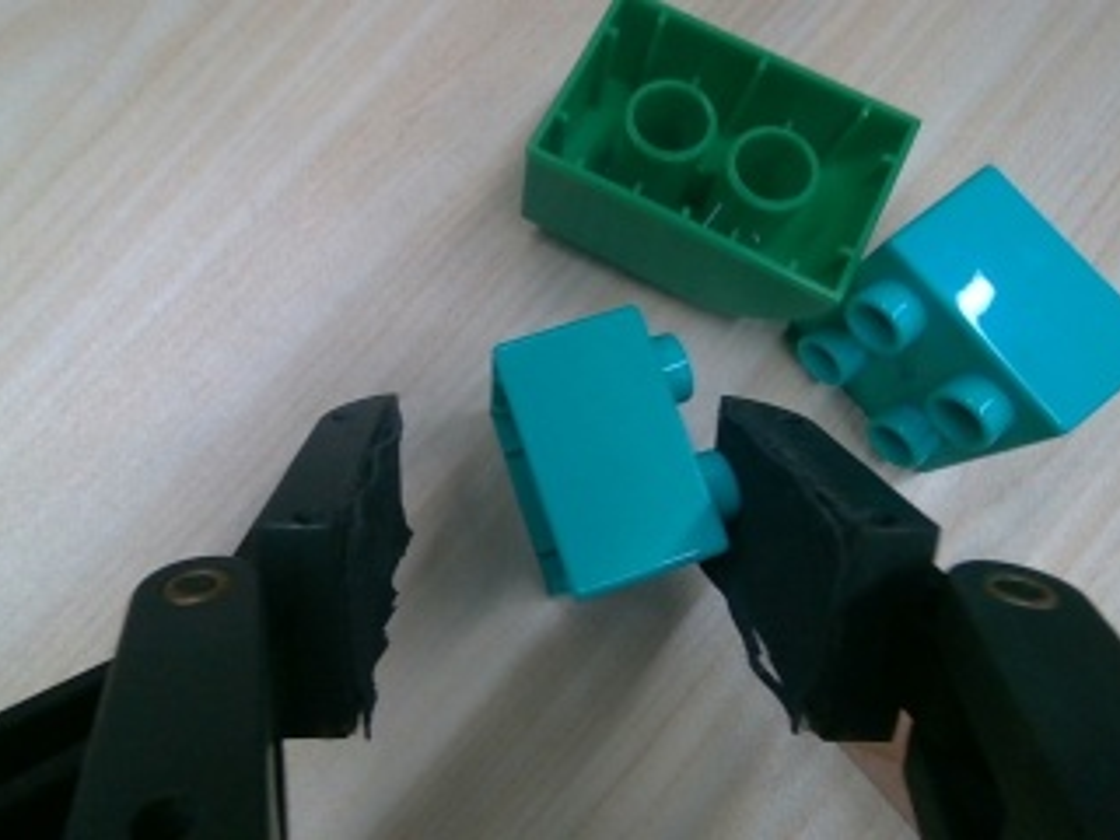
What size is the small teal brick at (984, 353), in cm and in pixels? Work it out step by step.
Actual size ≈ 3.1 cm
Opposite edges: (889, 243), (1056, 436)
Apparent size = √((1056 - 889)² + (436 - 243)²) = 255 px
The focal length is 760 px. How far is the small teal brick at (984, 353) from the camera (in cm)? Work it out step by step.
Distance from the camera = focal length × actual size / apparent size = 760 × 3.1 / 255 = 9.2 cm
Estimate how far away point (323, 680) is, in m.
0.07
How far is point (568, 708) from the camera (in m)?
0.11
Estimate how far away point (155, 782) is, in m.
0.05
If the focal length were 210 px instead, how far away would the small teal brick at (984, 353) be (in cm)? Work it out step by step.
Distance from the camera = focal length × actual size / apparent size = 210 × 3.1 / 255 = 2.6 cm
